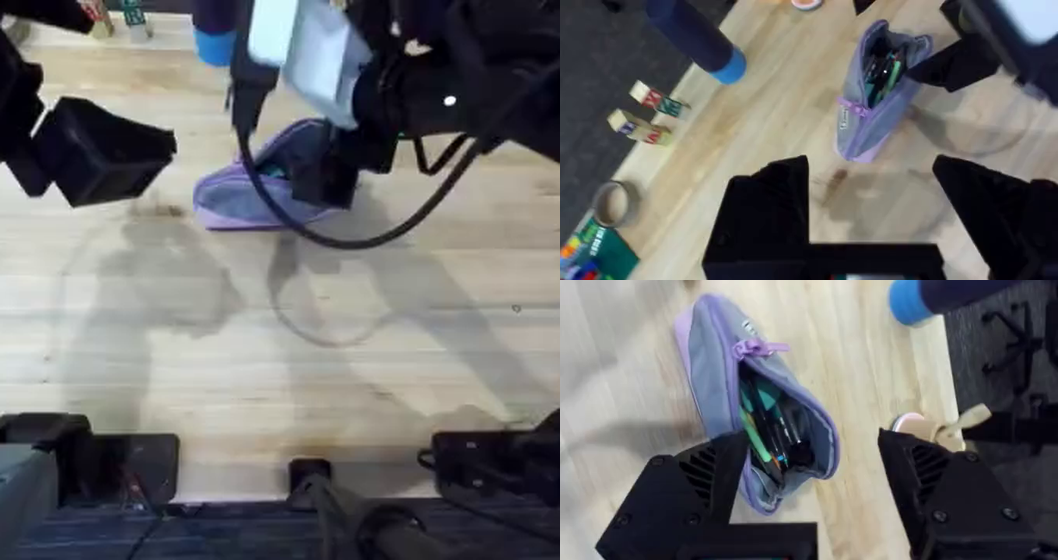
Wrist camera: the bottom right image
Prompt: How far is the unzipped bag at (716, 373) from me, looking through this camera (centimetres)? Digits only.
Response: 23.6

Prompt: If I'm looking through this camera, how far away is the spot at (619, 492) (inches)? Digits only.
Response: 10.9

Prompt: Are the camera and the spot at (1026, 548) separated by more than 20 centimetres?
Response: no

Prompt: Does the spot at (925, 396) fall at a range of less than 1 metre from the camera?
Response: yes

